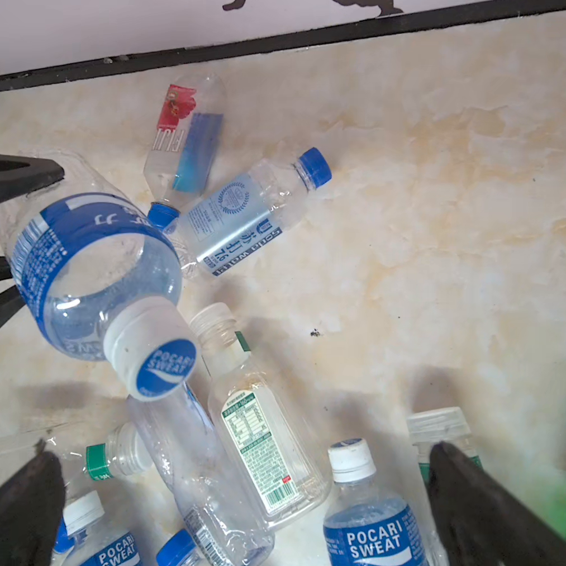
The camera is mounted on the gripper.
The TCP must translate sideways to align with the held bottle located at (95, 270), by 2.2in left.
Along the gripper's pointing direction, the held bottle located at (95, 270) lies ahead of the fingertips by 2.6in.
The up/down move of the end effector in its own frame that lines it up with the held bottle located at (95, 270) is 0.6in up.
